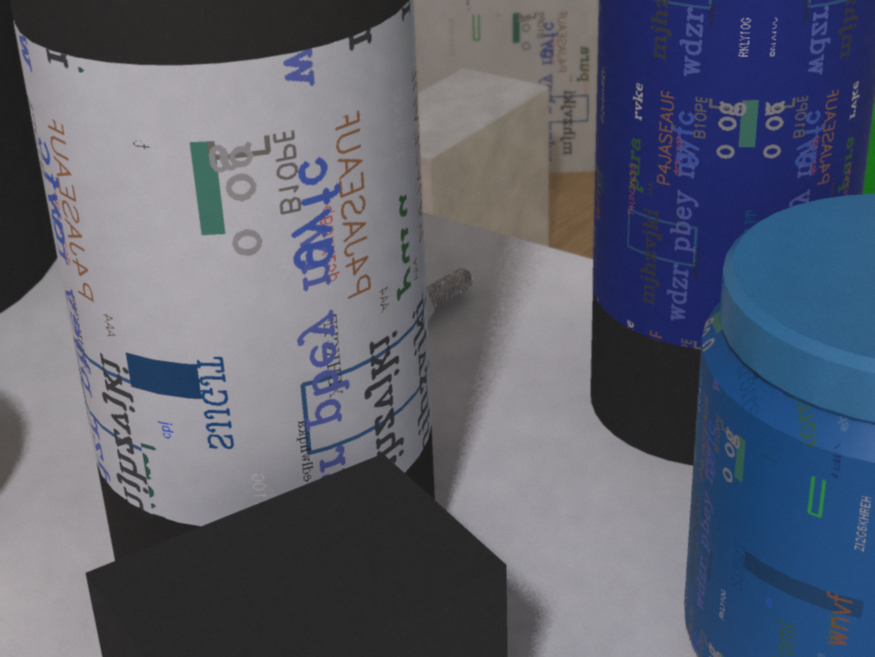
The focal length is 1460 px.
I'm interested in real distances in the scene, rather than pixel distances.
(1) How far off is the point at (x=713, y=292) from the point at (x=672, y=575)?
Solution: 0.077 m.
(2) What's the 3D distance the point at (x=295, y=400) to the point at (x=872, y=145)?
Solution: 1.378 m.
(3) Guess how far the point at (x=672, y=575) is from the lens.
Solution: 0.386 m.
